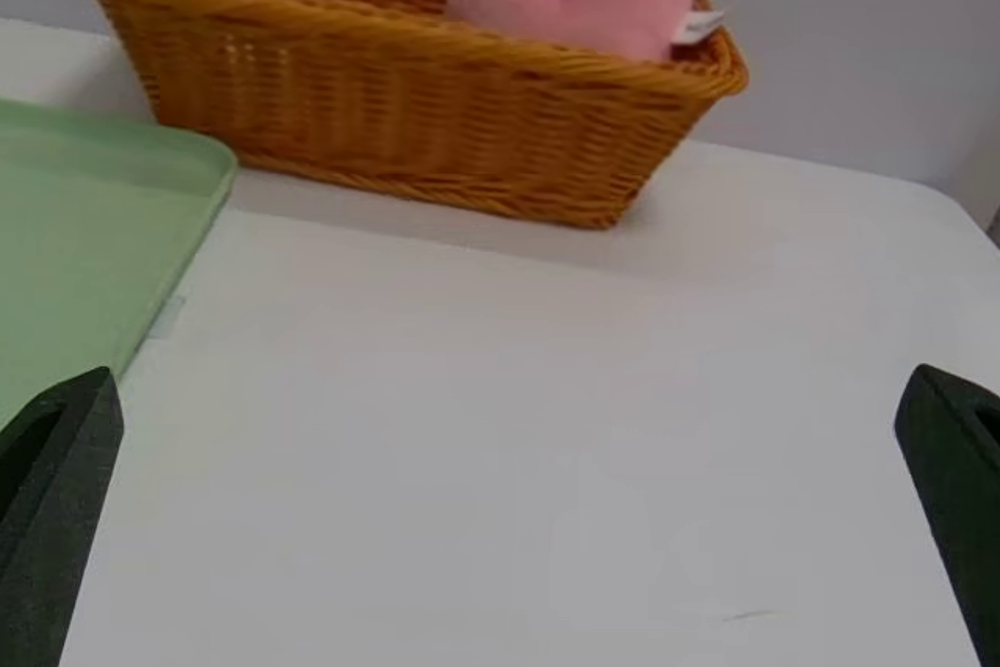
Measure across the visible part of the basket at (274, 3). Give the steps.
Real span ≈ 25.3 cm
Edges: (102, 7), (700, 116)
Apparent span = sqrt((700 - 102)^2 + (116 - 7)^2) = 608 px
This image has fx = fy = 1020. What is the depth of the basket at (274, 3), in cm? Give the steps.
Distance from the camera = focal length * real span / apparent span = 1020 * 25.3 / 608 = 42.4 cm
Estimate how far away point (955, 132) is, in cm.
59.5
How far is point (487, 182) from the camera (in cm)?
46.4
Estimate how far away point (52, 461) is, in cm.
9.9
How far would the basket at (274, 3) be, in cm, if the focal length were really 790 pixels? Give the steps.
Distance from the camera = focal length * real span / apparent span = 790 * 25.3 / 608 = 32.9 cm
